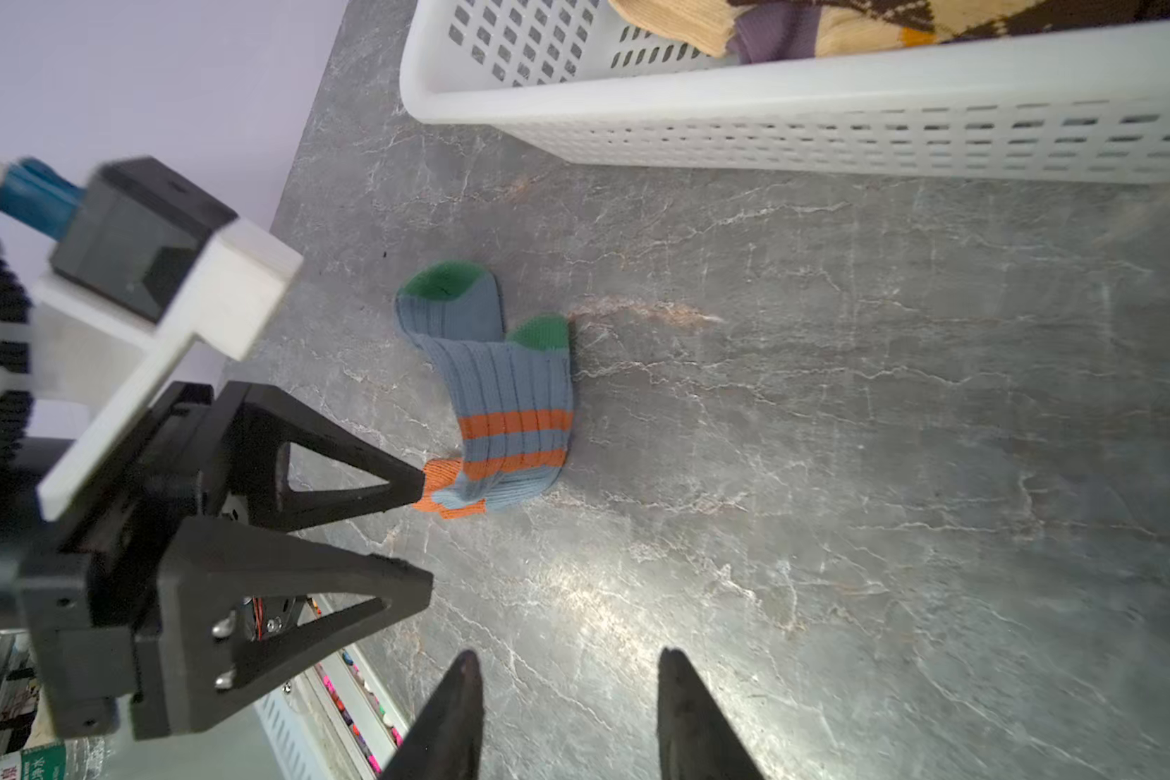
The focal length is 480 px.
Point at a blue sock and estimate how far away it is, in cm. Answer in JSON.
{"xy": [508, 395], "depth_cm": 24.6}
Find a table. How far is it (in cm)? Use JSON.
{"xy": [838, 513], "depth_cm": 19.4}
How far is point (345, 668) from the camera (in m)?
0.365
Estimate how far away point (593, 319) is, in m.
0.279
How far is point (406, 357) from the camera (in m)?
0.378
